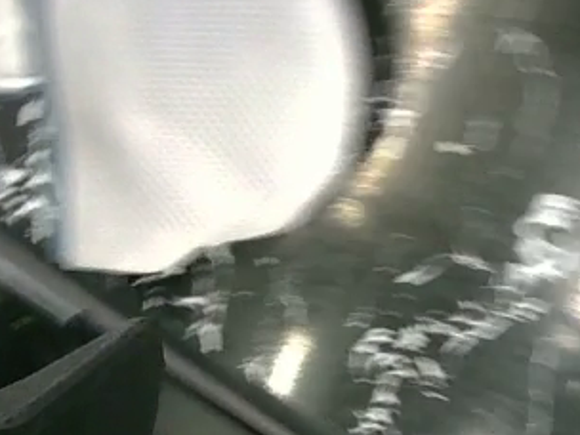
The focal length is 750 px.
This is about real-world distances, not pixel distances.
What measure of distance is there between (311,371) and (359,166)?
0.135m

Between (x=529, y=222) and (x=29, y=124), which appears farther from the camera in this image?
(x=29, y=124)

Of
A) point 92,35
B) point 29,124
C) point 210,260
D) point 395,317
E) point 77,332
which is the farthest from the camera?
point 77,332

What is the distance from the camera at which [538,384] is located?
0.373m

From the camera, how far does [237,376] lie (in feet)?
1.560

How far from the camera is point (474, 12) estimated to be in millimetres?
328

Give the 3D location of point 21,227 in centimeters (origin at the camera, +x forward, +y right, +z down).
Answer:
(52.5, -17.8, 0.8)

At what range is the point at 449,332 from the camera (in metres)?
0.389

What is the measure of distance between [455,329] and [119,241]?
0.572 feet

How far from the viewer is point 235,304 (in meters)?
0.455

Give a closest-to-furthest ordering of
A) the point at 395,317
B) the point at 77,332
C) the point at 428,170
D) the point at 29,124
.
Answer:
the point at 428,170 → the point at 395,317 → the point at 29,124 → the point at 77,332

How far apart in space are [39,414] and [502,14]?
0.918ft

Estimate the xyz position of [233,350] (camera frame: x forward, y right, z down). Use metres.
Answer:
(0.469, -0.034, 0.082)

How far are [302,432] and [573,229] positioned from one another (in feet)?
0.723

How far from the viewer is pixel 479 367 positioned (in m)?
0.387

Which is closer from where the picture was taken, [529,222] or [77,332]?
[529,222]

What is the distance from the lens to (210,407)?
1.631 feet

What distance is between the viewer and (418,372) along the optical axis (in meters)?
0.407

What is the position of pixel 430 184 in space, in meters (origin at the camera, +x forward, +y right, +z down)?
(0.366, 0.070, -0.016)

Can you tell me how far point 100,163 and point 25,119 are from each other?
0.186 m

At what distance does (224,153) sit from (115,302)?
20.4cm

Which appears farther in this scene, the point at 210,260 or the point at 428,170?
the point at 210,260

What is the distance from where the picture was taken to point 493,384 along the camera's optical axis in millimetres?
386
